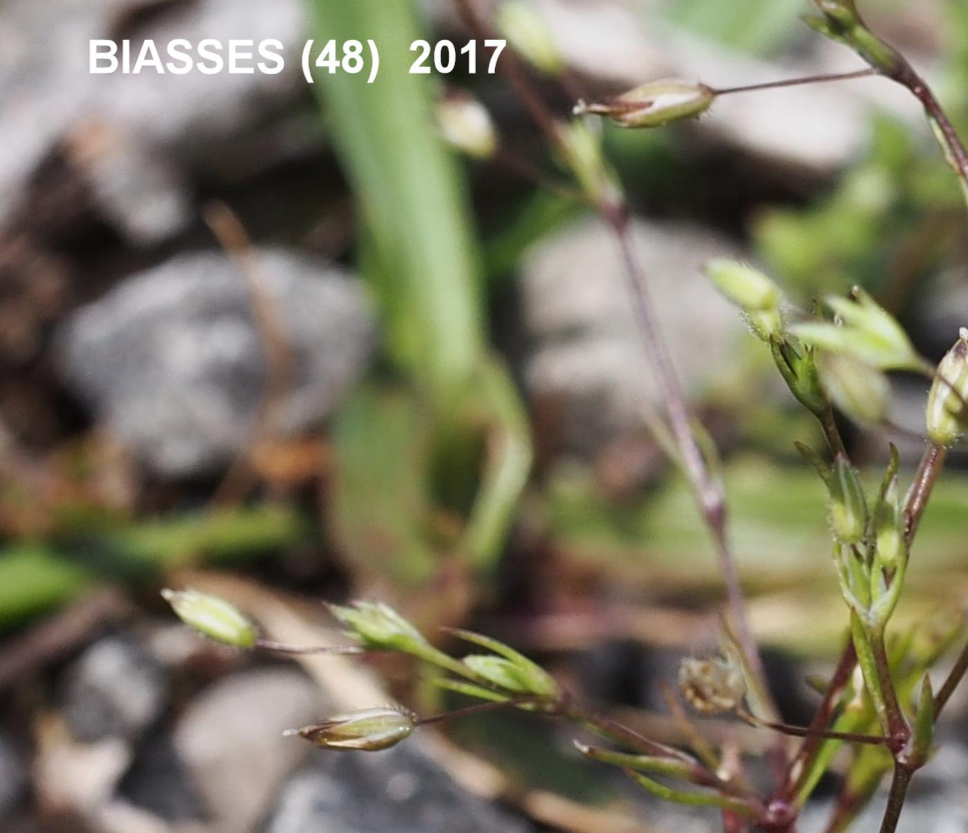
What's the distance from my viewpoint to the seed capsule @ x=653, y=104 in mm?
50 millimeters.
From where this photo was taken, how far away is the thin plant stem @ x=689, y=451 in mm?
59 millimeters.
